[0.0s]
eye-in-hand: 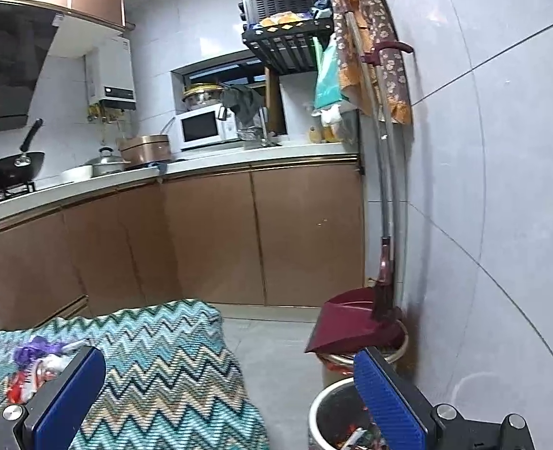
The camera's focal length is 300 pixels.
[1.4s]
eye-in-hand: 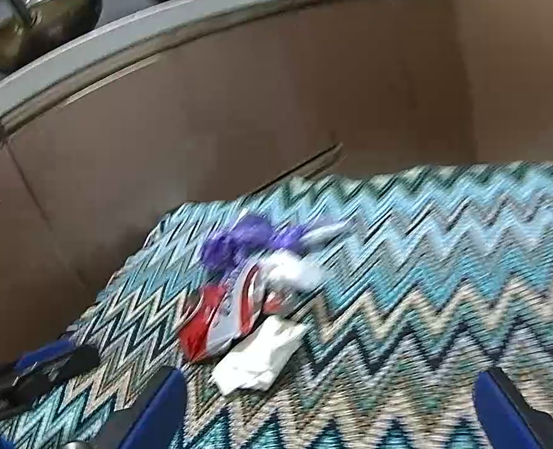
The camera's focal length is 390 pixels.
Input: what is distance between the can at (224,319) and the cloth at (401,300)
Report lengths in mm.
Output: approximately 145 millimetres
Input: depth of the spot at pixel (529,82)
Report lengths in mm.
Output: approximately 879 millimetres
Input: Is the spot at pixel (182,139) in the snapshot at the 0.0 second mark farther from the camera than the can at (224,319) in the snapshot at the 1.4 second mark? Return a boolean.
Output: true
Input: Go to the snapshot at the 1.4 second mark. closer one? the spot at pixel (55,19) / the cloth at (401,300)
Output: the cloth at (401,300)
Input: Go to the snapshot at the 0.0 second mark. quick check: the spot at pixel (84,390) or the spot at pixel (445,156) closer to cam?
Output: the spot at pixel (84,390)
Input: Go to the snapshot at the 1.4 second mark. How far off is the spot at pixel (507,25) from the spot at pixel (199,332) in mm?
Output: approximately 1092 millimetres
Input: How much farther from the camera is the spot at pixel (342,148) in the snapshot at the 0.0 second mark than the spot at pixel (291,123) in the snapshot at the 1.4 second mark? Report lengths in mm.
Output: 373 millimetres
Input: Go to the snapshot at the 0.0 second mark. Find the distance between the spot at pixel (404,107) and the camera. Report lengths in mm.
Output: approximately 729 millimetres
